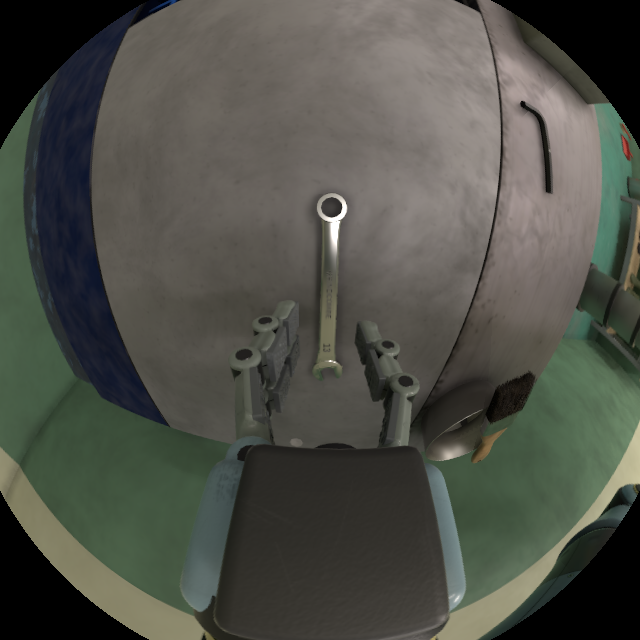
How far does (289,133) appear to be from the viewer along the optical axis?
115 millimetres

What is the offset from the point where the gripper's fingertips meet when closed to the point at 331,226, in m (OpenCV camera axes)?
(0.003, -0.077, -0.001)

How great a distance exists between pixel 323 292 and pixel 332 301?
0.011 meters

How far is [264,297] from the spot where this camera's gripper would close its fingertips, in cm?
7.0

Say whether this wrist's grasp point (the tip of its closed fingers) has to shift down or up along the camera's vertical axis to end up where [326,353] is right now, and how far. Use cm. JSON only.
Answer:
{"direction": "down", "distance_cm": 1.9}

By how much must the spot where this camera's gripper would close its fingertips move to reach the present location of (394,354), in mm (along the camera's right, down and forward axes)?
(37, 8, -29)

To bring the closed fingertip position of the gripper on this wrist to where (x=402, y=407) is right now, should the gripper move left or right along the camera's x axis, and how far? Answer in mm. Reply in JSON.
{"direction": "right", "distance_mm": 30}

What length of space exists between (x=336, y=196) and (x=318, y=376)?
16.4 centimetres

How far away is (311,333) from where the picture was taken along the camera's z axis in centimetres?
19.7

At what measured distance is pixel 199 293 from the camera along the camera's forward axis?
179 mm

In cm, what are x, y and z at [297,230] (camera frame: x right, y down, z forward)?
(-1.7, -6.6, 15.2)

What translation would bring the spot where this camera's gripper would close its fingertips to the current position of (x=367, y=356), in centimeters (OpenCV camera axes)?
(2.2, 0.9, -2.4)

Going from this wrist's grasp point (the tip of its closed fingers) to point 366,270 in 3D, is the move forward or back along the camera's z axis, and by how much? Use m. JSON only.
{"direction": "forward", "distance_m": 0.021}

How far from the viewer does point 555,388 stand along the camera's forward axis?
0.583 m

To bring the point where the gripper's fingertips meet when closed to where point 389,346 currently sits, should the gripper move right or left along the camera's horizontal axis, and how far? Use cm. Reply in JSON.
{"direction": "right", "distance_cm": 3.5}

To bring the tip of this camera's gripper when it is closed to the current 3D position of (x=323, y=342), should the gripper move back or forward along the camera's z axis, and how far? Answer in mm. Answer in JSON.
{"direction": "forward", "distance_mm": 49}

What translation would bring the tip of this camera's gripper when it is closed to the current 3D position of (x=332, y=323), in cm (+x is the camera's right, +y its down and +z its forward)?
(0.6, -0.9, 3.9)

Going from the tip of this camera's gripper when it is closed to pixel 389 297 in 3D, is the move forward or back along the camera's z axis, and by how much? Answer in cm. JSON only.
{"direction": "forward", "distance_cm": 3.2}

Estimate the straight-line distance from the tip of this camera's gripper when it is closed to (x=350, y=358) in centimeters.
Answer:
7.4
